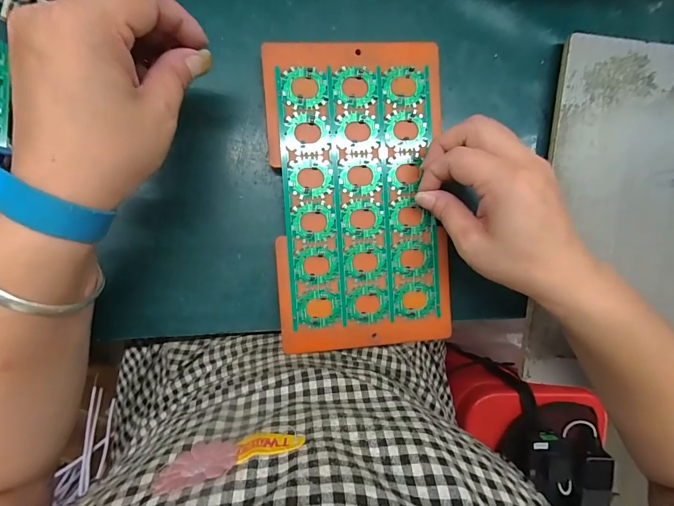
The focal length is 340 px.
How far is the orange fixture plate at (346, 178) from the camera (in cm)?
27.4
